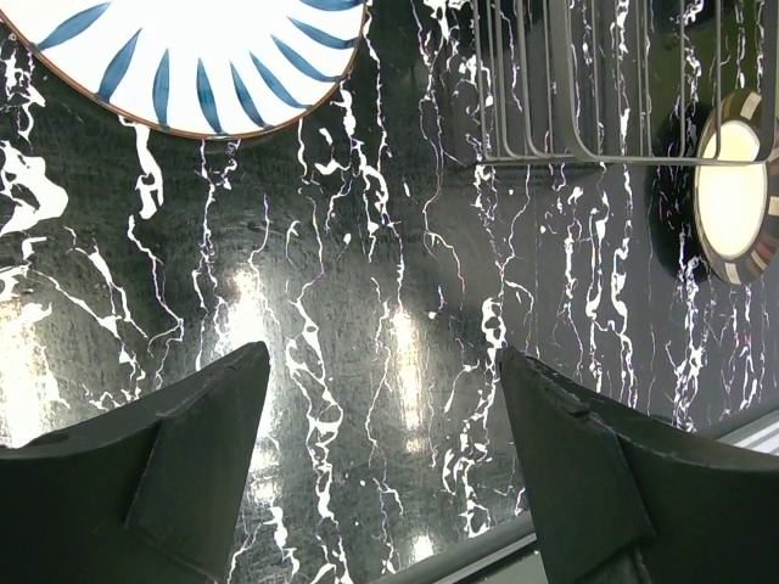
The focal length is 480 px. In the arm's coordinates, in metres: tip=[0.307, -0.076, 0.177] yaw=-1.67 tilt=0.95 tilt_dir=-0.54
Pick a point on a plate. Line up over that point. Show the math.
Plate: pixel (188, 67)
Spot straight below the gripper: (249, 316)
Gap right in the picture: about -0.037 m
Gap up in the picture: about 0.139 m
Picture right, in the arm's axes = (cos(yaw), sin(yaw)) = (cos(-1.67), sin(-1.67)) = (-0.099, -0.995)
Picture up, in the arm's axes = (-sin(yaw), cos(yaw)) = (0.995, -0.099)
Move = gap right * picture right + gap up * picture up = -0.037 * (-0.099, -0.995) + 0.139 * (0.995, -0.099) = (0.142, 0.023) m
New position = tip + move = (0.307, -0.076) + (0.142, 0.023) = (0.449, -0.053) m
Distance to move = sqrt(0.142^2 + 0.023^2) = 0.144 m
Lined up to begin with (within 0.02 m)? 0.144 >= 0.02, so no
